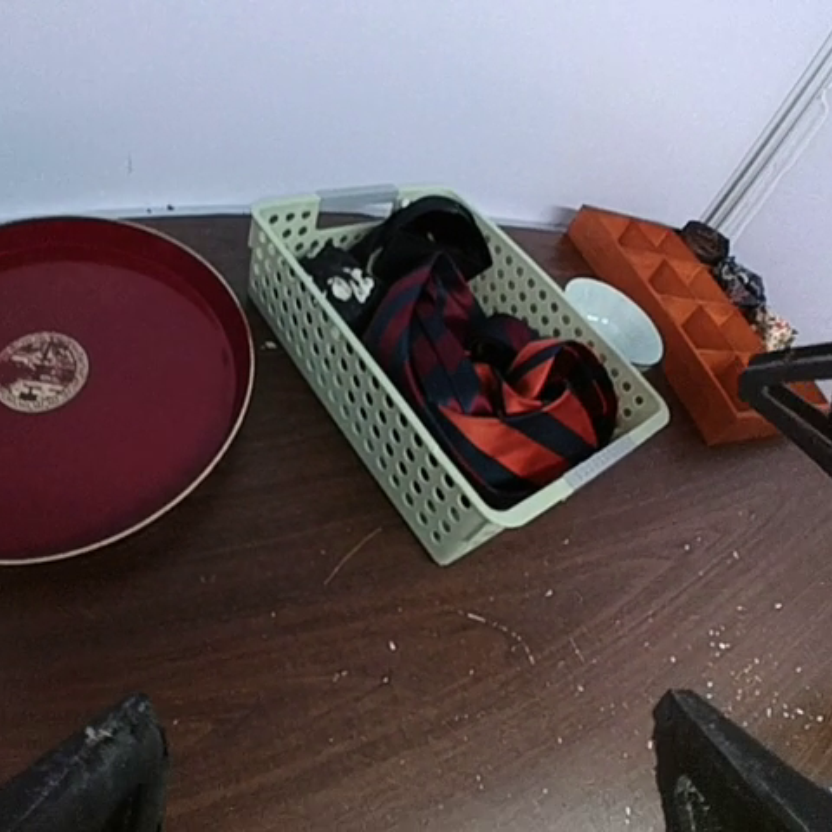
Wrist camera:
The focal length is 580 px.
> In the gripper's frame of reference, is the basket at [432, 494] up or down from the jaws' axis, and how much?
down by 8.7 centimetres
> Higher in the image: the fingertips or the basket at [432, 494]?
the basket at [432, 494]
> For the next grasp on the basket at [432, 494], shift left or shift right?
right
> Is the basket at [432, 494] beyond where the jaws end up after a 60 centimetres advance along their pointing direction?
no
